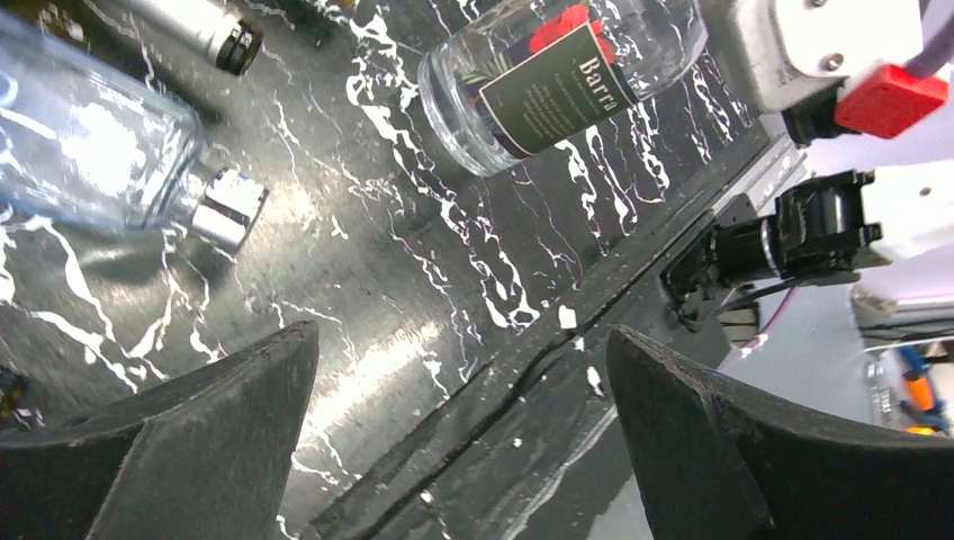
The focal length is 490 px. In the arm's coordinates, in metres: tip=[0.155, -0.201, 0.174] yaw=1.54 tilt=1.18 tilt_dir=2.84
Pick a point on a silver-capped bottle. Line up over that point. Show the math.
Silver-capped bottle: pixel (104, 143)
Going straight down, the gripper lands at: (312, 356)
Gap right in the picture ≈ -0.104 m
Gap up in the picture ≈ 0.070 m
Picture right, in the arm's axes = (cos(yaw), sin(yaw)) = (cos(1.54), sin(1.54)) = (0.031, 1.000)
Picture up, in the arm's axes = (-sin(yaw), cos(yaw)) = (-1.000, 0.031)
Move = gap right × picture right + gap up × picture up = -0.104 × (0.031, 1.000) + 0.070 × (-1.000, 0.031) = (-0.073, -0.102) m
Goal = tip + move = (0.155, -0.201) + (-0.073, -0.102) = (0.082, -0.303) m
Length of the move = √((-0.073)² + (-0.102)²) = 0.125 m
Already lined up (within 0.02 m)? 0.125 ≥ 0.02, so no
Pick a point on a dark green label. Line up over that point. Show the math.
Dark green label: pixel (561, 90)
Going straight down, the gripper lands at: (312, 356)
Gap right in the picture ≈ 0.096 m
Gap up in the picture ≈ 0.145 m
Picture right, in the arm's axes = (cos(yaw), sin(yaw)) = (cos(1.54), sin(1.54)) = (0.031, 1.000)
Picture up, in the arm's axes = (-sin(yaw), cos(yaw)) = (-1.000, 0.031)
Move = gap right × picture right + gap up × picture up = 0.096 × (0.031, 1.000) + 0.145 × (-1.000, 0.031) = (-0.142, 0.100) m
Goal = tip + move = (0.155, -0.201) + (-0.142, 0.100) = (0.013, -0.101) m
Length of the move = √((-0.142)² + 0.100²) = 0.174 m
Already lined up (within 0.02 m)? 0.174 ≥ 0.02, so no
